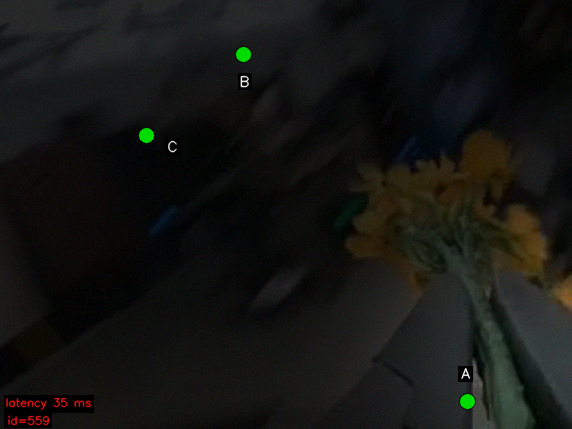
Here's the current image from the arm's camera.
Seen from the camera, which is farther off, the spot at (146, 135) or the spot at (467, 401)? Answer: The spot at (146, 135).
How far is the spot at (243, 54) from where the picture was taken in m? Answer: 4.92 m.
